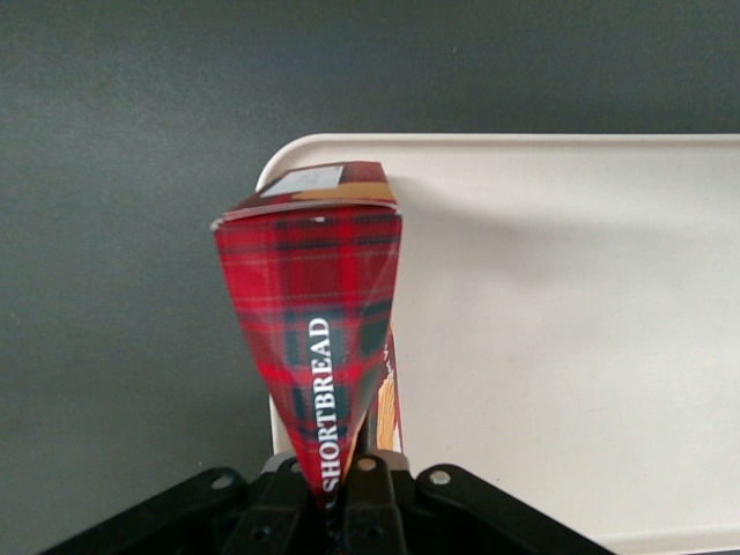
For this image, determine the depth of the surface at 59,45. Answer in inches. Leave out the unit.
7.7
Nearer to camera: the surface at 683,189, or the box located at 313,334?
box located at 313,334
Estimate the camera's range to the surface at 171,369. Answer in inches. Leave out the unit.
9.5
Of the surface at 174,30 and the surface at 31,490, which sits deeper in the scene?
surface at 31,490
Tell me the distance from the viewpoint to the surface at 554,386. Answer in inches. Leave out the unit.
10.4
